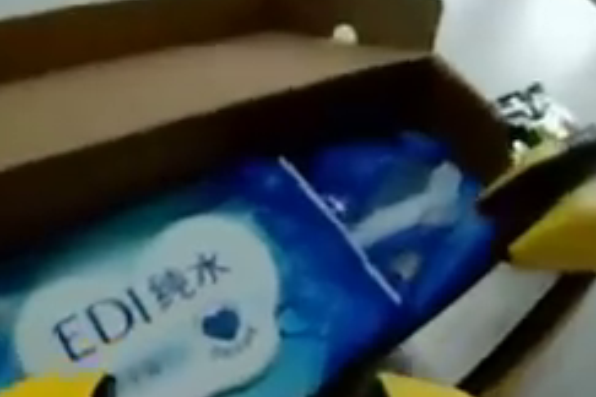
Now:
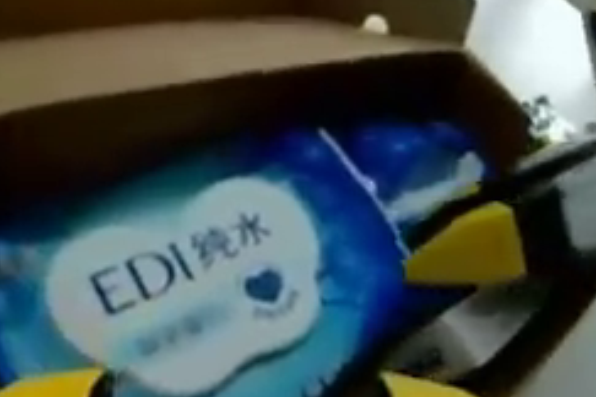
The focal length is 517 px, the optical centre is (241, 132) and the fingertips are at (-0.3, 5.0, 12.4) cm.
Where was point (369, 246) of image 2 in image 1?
[331, 274]
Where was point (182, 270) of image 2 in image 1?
[140, 314]
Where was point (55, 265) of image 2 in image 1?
[23, 315]
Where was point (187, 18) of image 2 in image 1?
[154, 47]
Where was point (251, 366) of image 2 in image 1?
out of view
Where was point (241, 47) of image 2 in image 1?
[205, 77]
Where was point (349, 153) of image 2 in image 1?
[310, 179]
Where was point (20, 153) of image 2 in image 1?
out of view
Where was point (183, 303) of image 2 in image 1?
[142, 346]
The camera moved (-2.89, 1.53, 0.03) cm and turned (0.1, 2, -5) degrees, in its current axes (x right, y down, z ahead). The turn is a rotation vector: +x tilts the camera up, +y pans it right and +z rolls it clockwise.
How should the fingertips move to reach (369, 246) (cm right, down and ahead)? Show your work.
In image 1: (331, 274)
Lens distortion: small
With the camera's turn undone = (331, 274) rotated by (-0.1, -2, 5) degrees = (300, 281)
Parallax in x = 300 - 369 = -69 px
Pixels from centre = 300 - 241 = 59 px
Depth = (focal length * move right - pixels from centre * move ahead) / parallax = (517 * (-2.89) - 59 * 0.03) / (-69) = (-1494.13 - 1.77) / (-69) = -1495.9 / (-69) = 21.7 cm
Right of the camera: about 5.6 cm
Down from the camera: about 5.0 cm
From the fingertips = (right, down, depth) - fingertips = (5.6, 5.0, 21.7) - (-0.3, 5.0, 12.4) = (5.9, 0.0, 9.3) cm
Between the fingers? no
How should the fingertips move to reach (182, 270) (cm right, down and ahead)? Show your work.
In image 1: (140, 314)
Lens distortion: large, but it has little effect on this depth
With the camera's turn undone = (140, 314) rotated by (-0.1, -2, 5) degrees = (105, 306)
Parallax in x = 105 - 182 = -77 px
Pixels from centre = 105 - 241 = -136 px
Depth = (focal length * move right - pixels from centre * move ahead) / parallax = (517 * (-2.89) - (-136) * 0.03) / (-77) = (-1494.13 - (-4.08)) / (-77) = -1490.05 / (-77) = 19.4 cm
Right of the camera: about -2.3 cm
Down from the camera: about 5.4 cm
From the fingertips = (right, down, depth) - fingertips = (-2.3, 5.4, 19.4) - (-0.3, 5.0, 12.4) = (-2.0, 0.4, 7.0) cm
Between the fingers? no
